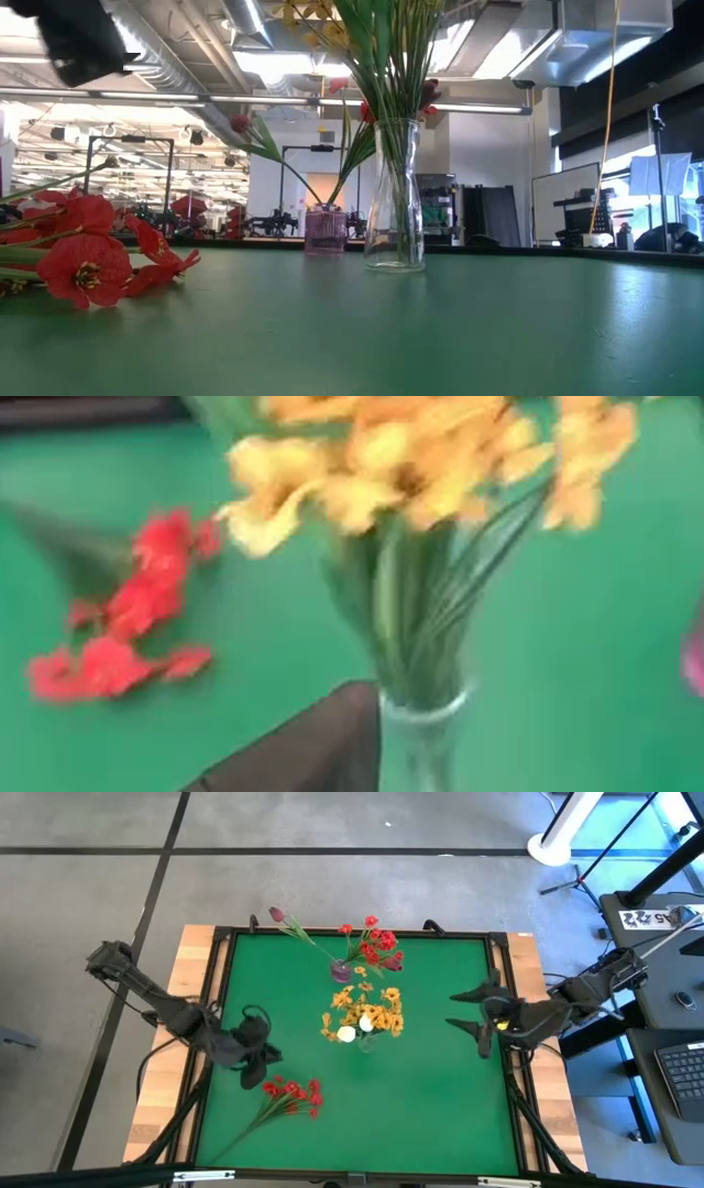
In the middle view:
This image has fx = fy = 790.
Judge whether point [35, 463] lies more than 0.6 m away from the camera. Yep
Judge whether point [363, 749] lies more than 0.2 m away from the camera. Nope
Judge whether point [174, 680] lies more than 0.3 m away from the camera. Yep
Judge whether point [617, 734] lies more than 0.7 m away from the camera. Nope
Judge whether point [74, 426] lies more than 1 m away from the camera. Nope
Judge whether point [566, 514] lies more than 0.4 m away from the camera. Nope
